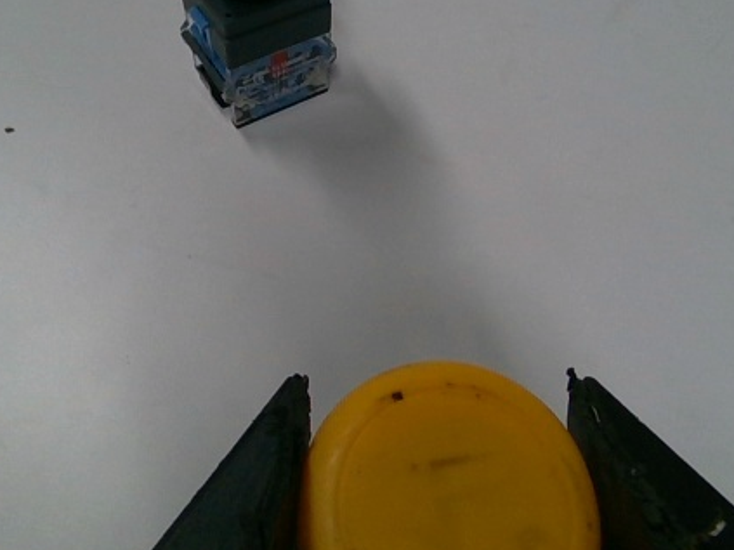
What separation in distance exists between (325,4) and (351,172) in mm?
46

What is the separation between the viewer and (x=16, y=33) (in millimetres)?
208

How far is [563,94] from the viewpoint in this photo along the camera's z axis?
0.22m

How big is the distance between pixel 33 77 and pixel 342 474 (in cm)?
17.3

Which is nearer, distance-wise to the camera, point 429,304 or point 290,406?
point 290,406

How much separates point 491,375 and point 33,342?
0.12 metres

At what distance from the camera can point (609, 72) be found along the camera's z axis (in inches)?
8.91

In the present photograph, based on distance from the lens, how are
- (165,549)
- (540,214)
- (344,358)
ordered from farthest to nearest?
(540,214), (344,358), (165,549)

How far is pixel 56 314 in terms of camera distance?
16.8 cm

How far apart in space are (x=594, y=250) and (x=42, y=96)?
0.541 feet

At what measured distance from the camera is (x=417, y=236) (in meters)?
0.19

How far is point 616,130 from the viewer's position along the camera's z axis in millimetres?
214

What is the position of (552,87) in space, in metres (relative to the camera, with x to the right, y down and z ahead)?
(0.060, -0.061, 0.220)

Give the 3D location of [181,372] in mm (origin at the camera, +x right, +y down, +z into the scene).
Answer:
(-44, 23, 165)

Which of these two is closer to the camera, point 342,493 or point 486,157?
point 342,493

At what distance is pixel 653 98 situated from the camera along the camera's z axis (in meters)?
0.22

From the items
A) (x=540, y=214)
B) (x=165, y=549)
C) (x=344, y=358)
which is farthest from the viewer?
(x=540, y=214)

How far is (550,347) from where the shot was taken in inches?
7.00

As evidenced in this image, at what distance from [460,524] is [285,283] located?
10.7 centimetres

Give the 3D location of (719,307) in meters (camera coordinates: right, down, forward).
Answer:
(0.096, 0.009, 0.189)

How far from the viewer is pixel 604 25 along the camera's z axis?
9.31 inches

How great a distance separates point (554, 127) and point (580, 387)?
5.34 inches
